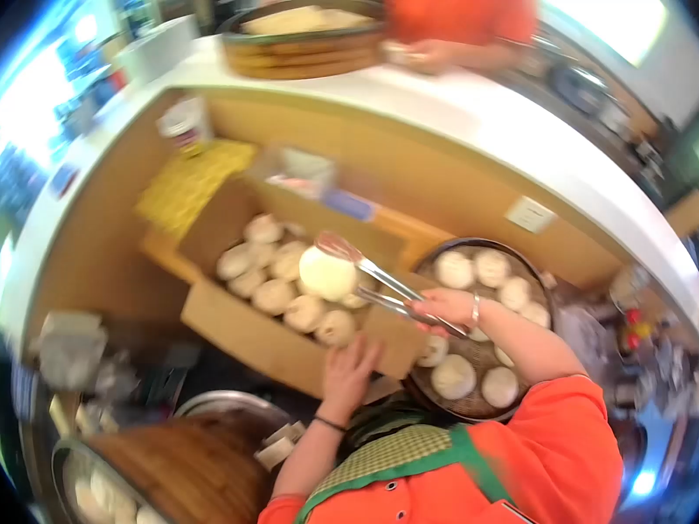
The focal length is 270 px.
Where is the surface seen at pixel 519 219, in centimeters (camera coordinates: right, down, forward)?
(37.2, -9.7, 49.7)

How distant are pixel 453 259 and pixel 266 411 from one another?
0.607m

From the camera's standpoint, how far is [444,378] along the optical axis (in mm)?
460

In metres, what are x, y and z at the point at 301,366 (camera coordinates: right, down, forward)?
(-0.090, 0.192, 0.461)

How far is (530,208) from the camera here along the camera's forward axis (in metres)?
0.461

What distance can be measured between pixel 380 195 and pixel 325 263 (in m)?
0.381

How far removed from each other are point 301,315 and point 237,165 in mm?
411

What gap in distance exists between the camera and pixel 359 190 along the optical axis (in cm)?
68.2

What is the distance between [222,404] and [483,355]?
2.239ft

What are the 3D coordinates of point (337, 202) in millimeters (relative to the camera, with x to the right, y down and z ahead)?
(-30, -147, 652)

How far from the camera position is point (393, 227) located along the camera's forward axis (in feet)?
2.276

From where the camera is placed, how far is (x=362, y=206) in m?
0.676

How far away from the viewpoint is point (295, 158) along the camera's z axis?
62.3cm

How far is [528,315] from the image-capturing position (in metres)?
0.507

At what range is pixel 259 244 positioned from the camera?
0.589 m

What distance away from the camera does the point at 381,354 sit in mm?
444
